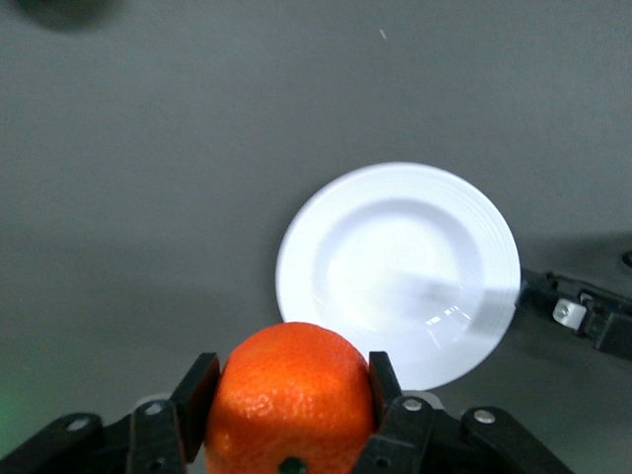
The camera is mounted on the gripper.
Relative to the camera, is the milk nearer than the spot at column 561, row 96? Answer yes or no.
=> not in the image
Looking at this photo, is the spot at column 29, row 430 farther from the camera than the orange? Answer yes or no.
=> yes
